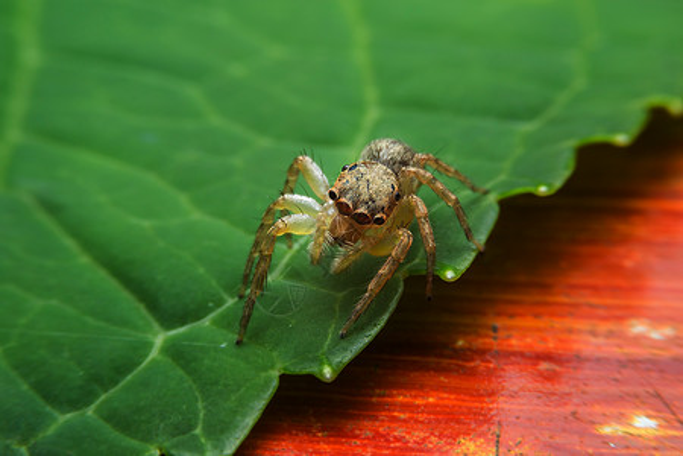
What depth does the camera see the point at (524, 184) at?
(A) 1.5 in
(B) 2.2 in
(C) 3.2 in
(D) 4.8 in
(B) 2.2 in
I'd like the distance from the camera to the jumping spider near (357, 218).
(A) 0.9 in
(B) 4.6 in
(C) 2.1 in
(C) 2.1 in
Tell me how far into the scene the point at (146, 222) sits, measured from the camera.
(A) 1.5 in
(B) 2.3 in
(B) 2.3 in
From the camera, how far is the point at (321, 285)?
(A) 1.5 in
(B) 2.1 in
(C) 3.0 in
(B) 2.1 in
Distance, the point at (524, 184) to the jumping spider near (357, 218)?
0.3 in
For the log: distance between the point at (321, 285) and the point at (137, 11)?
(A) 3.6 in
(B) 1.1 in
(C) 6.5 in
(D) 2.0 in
(B) 1.1 in
